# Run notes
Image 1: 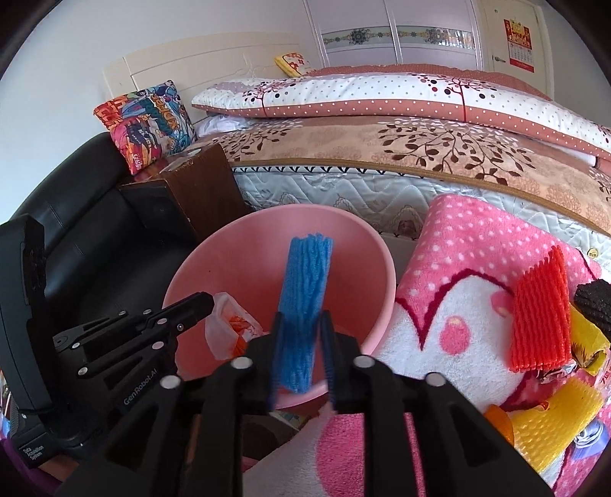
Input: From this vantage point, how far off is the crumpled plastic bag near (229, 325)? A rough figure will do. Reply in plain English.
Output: It's about 18 cm away.
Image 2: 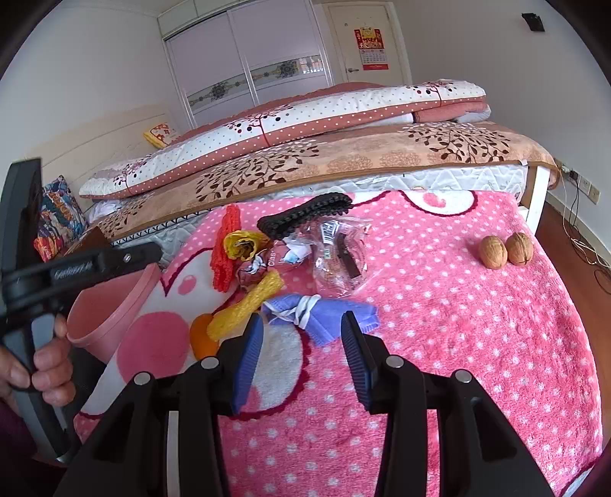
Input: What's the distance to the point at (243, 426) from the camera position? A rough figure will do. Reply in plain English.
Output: Roughly 14 cm.
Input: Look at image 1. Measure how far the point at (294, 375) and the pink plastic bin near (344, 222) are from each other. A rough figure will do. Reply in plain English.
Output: 17 cm or so.
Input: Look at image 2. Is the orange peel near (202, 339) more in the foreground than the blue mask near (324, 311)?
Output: no
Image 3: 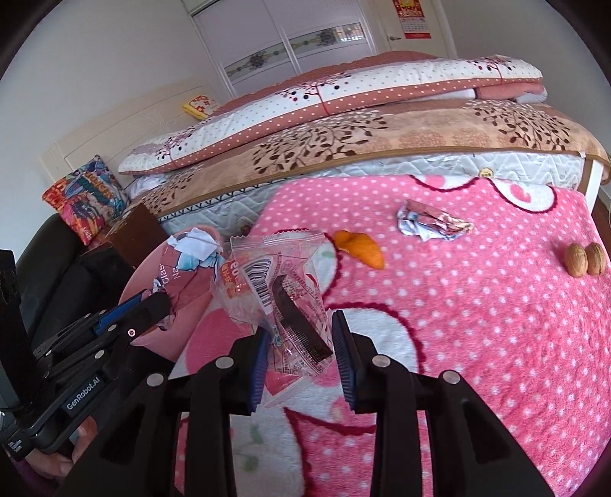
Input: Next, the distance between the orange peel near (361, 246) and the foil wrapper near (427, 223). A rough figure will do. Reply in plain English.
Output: That's roughly 8 cm.
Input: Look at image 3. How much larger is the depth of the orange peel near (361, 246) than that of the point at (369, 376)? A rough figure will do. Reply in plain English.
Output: Just about 17 cm.
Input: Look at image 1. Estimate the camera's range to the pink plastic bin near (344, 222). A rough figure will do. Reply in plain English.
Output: 24 cm.
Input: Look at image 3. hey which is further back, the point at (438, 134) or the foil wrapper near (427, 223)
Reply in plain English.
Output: The point at (438, 134), I'd say.
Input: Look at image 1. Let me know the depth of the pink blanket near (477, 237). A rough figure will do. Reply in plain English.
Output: It's 20 cm away.
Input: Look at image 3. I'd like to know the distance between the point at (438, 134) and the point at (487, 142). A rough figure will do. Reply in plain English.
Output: Close to 12 cm.
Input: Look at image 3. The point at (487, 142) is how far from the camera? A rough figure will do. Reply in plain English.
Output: 35 cm.
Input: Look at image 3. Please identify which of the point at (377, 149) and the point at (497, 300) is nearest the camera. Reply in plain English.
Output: Looks like the point at (497, 300).
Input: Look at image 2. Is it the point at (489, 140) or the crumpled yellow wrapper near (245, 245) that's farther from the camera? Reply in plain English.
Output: I think the point at (489, 140).
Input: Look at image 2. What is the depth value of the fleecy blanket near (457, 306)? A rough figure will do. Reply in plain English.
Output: About 17 cm from the camera.
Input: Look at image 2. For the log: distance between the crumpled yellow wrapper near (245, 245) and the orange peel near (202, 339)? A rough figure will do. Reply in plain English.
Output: Roughly 10 cm.
